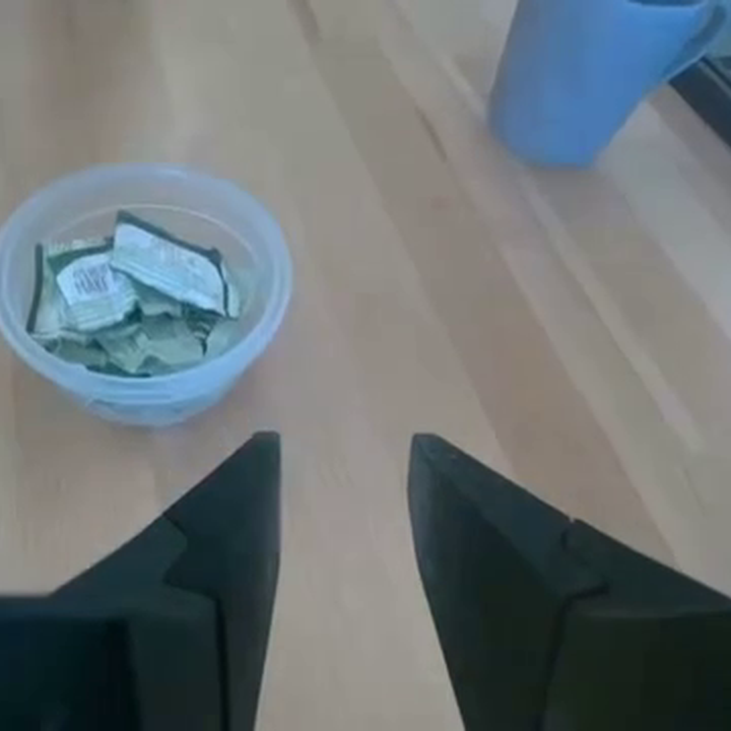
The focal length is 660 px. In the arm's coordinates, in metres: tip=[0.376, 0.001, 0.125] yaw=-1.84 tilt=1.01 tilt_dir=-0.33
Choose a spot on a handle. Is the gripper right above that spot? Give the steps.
Handle: at (693, 53)
Where the gripper would land: (280, 665)
Error right in the picture: about 0.213 m
Error up in the picture: about 0.290 m
Picture right, in the arm's axes = (cos(yaw), sin(yaw)) = (cos(-1.84), sin(-1.84)) = (-0.266, -0.964)
Picture up, in the arm's axes = (-sin(yaw), cos(yaw)) = (0.964, -0.266)
Move = error right * picture right + error up * picture up = 0.213 * (-0.266, -0.964) + 0.290 * (0.964, -0.266) = (0.223, -0.282) m
New position = tip + move = (0.376, 0.001) + (0.223, -0.282) = (0.599, -0.281) m
Length of the move = sqrt(0.223^2 + (-0.282)^2) = 0.360 m
Lined up (within 0.02 m)? 0.360 >= 0.02, so no
